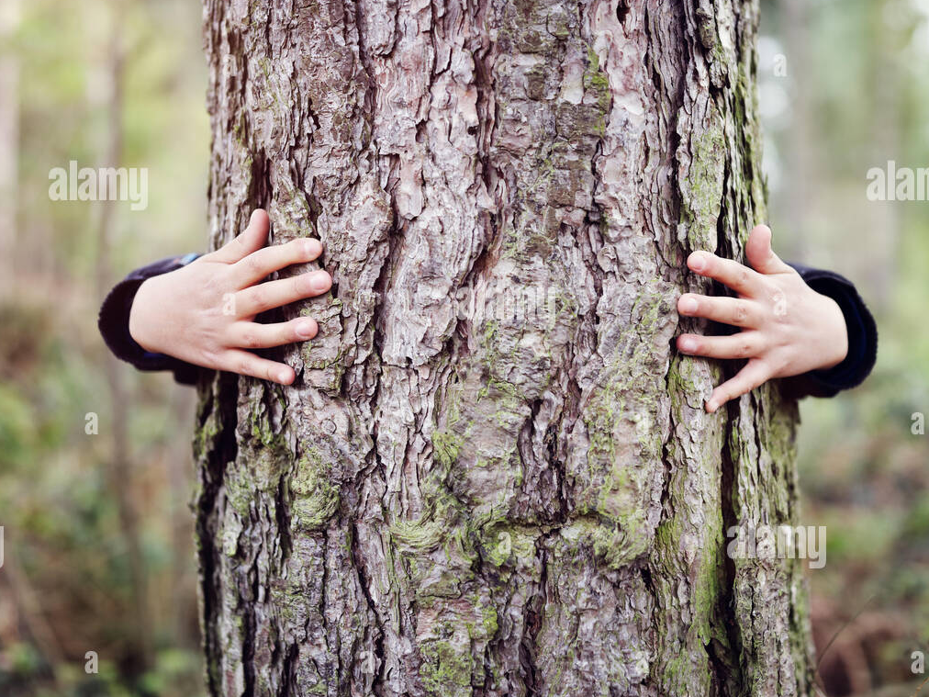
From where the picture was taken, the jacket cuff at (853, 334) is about 62.6cm away.
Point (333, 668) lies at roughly 54.2cm from the camera.
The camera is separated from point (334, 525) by 53.4cm.
